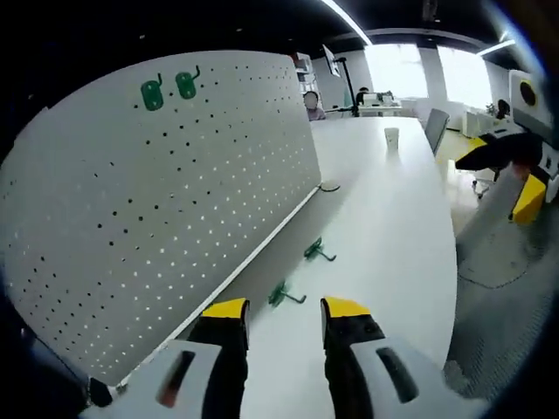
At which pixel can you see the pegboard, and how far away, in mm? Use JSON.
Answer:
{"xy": [157, 218], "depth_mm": 193}

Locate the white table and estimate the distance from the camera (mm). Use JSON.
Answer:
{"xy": [393, 236], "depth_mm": 285}

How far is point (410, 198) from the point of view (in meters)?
0.355

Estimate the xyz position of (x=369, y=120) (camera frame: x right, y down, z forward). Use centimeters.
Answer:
(74.6, -79.9, 132.7)

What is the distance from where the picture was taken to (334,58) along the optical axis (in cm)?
151.1

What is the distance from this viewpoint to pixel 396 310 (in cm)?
18.0

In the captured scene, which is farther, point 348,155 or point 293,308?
point 348,155

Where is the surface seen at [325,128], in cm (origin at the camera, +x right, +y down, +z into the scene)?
(33.5, -66.3, 131.6)

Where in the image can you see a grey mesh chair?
(503,262)

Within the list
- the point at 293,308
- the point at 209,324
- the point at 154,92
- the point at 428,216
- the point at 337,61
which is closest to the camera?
the point at 209,324

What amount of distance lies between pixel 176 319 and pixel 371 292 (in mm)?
291

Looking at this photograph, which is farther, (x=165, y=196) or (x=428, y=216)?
(x=428, y=216)

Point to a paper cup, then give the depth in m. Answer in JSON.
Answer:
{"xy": [391, 137], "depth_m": 0.633}

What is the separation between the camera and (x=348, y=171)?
55.0cm

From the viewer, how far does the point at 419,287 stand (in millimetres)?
190

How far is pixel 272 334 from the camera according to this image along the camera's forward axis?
0.203 metres

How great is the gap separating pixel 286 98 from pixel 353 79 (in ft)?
18.900

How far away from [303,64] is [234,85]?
5038 millimetres

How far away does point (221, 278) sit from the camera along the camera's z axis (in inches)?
11.25

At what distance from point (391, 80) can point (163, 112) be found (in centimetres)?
597.0

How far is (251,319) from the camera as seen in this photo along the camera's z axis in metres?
0.229
